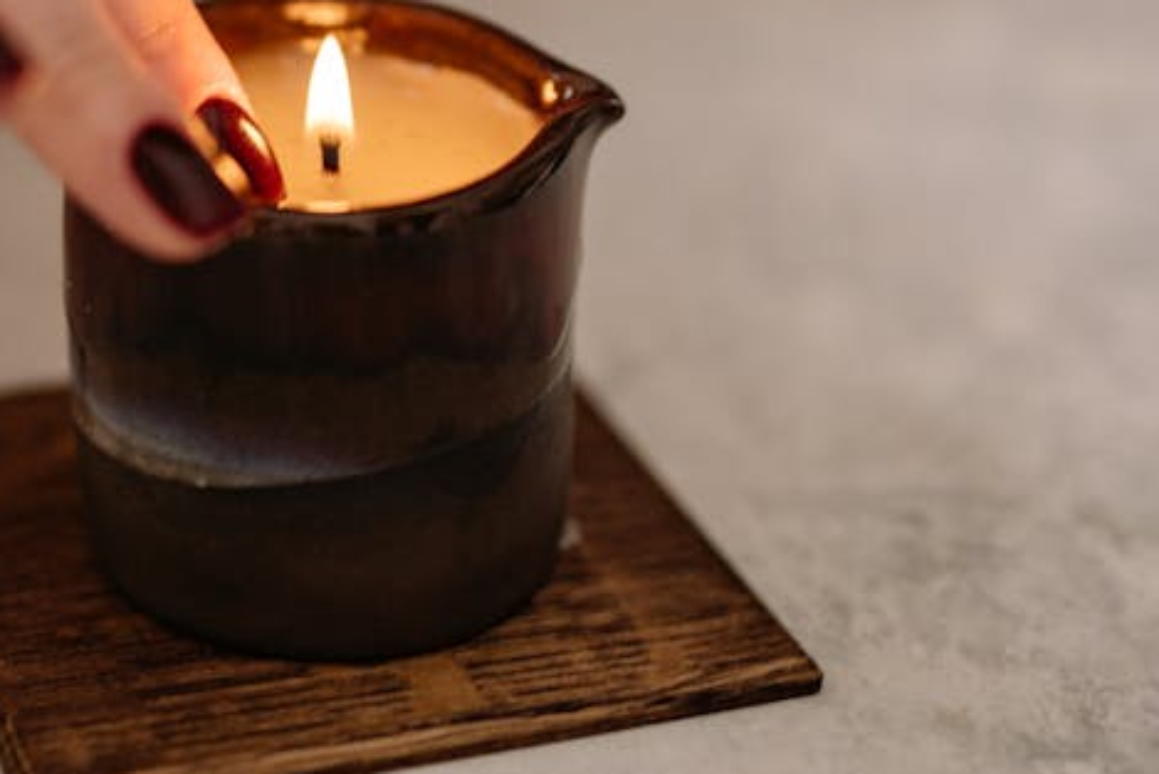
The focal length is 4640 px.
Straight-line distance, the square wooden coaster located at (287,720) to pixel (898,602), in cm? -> 8.5 cm.
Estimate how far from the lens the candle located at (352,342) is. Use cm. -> 53.1 cm.
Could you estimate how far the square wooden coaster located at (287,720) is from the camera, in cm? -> 54.2 cm.
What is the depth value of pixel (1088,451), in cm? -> 61.1 cm.
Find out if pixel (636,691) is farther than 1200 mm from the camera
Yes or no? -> No.
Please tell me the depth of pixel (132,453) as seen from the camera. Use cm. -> 54.9 cm.
